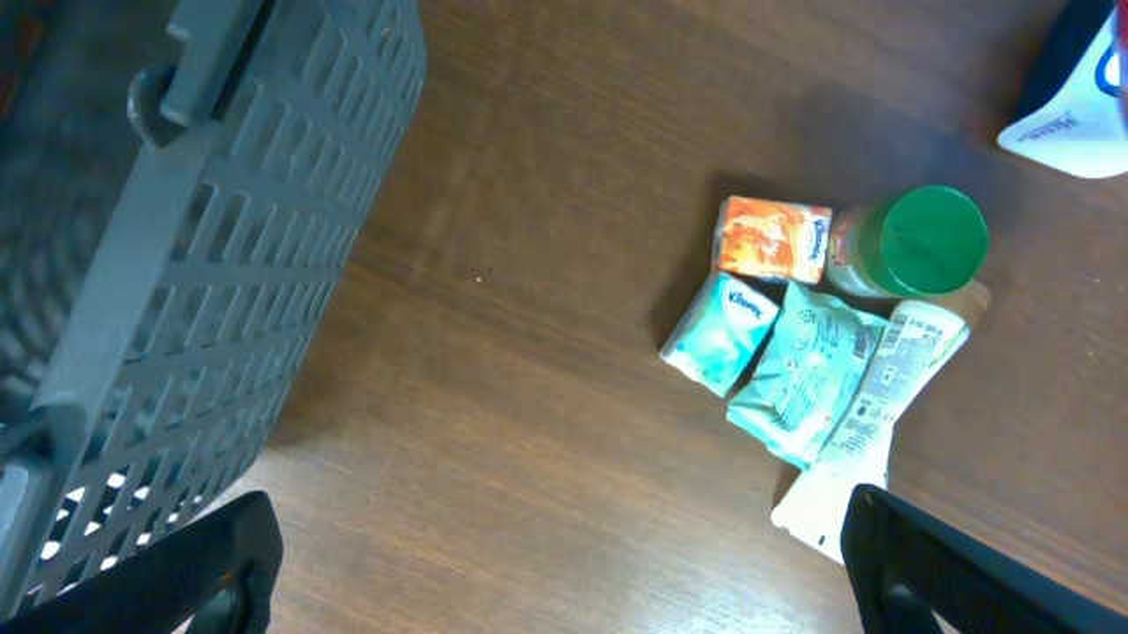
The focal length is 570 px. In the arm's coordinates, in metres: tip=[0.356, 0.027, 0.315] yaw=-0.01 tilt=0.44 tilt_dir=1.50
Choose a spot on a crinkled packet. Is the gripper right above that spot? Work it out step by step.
Crinkled packet: pixel (788, 407)
Going straight down, the gripper lands at: (550, 358)
Gap right in the picture ≈ 0.158 m
Gap up in the picture ≈ -0.027 m
Picture right, in the arm's axes = (cos(yaw), sin(yaw)) = (cos(-0.01), sin(-0.01)) = (1.000, -0.010)
Picture up, in the arm's axes = (-sin(yaw), cos(yaw)) = (0.010, 1.000)
Move = gap right * picture right + gap up * picture up = 0.158 * (1.000, -0.010) + (-0.027) * (0.010, 1.000) = (0.158, -0.029) m
Goal = tip + move = (0.356, 0.027) + (0.158, -0.029) = (0.514, -0.002) m
Length of the move = sqrt(0.158^2 + (-0.029)^2) = 0.161 m
Lined up (within 0.02 m)? 0.161 >= 0.02, so no
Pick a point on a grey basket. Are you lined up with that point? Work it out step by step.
Grey basket: pixel (159, 384)
Going straight down, the gripper lands at: (550, 358)
Gap right in the picture ≈ -0.146 m
Gap up in the picture ≈ 0.007 m (measured parallel to the ground, though from here the point appears below the landing spot)
Picture right, in the arm's axes = (cos(yaw), sin(yaw)) = (cos(-0.01), sin(-0.01)) = (1.000, -0.010)
Picture up, in the arm's axes = (-sin(yaw), cos(yaw)) = (0.010, 1.000)
Move = gap right * picture right + gap up * picture up = -0.146 * (1.000, -0.010) + 0.007 * (0.010, 1.000) = (-0.146, 0.008) m
Goal = tip + move = (0.356, 0.027) + (-0.146, 0.008) = (0.210, 0.035) m
Length of the move = sqrt((-0.146)^2 + 0.008^2) = 0.146 m
Lined up (within 0.02 m)? 0.146 >= 0.02, so no
